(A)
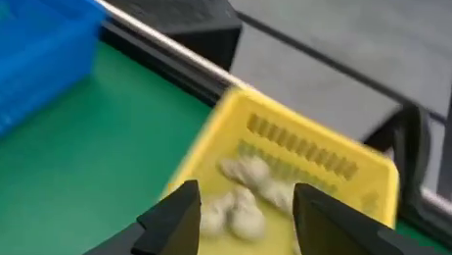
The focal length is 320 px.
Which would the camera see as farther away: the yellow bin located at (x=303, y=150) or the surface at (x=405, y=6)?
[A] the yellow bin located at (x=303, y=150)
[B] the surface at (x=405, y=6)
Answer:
B
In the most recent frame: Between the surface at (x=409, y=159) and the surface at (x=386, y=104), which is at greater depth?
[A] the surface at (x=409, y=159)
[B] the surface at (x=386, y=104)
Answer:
B
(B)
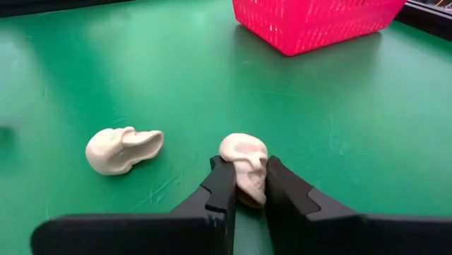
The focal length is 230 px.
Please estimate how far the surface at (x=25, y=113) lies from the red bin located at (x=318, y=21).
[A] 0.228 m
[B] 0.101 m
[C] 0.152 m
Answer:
A
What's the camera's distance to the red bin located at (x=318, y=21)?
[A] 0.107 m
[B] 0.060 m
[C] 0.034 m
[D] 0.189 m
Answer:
D
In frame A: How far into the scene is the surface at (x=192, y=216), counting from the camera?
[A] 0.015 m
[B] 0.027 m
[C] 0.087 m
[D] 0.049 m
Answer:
C
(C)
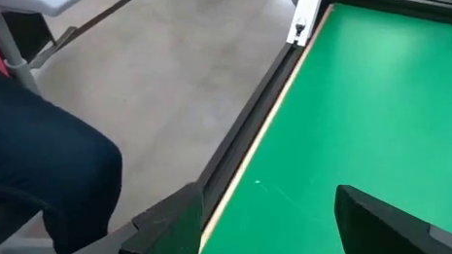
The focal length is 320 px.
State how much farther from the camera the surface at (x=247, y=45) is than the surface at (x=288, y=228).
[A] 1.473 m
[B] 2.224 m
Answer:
A
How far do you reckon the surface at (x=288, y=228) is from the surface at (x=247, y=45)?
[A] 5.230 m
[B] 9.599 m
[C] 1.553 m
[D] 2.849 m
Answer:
C
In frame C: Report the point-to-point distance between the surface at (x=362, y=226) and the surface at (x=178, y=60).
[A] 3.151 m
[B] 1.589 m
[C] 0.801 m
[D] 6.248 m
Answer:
B
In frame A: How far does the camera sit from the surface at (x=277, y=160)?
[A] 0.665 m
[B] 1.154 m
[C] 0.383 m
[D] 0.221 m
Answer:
D
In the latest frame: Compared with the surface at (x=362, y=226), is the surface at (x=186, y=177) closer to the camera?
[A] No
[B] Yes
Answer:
A
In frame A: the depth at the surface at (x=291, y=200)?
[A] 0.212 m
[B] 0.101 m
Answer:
A
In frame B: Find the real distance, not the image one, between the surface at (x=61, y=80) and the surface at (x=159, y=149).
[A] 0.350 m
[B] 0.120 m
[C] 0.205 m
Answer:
B
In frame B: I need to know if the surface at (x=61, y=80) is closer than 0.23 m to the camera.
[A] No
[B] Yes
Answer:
B
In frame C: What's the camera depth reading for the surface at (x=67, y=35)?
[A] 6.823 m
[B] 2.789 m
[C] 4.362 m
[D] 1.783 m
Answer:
D
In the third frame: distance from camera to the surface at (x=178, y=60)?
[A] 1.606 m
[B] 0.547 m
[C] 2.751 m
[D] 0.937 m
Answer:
A
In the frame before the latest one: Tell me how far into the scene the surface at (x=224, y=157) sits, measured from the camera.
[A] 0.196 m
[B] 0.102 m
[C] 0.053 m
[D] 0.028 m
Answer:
B
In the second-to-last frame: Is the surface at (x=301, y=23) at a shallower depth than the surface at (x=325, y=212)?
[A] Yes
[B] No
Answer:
B
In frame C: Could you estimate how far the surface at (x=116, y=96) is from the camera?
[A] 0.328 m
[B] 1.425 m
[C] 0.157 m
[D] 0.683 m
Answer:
B
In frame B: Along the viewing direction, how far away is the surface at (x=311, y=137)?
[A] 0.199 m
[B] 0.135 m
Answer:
B
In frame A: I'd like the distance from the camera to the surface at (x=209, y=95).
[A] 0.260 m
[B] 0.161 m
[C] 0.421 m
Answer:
A
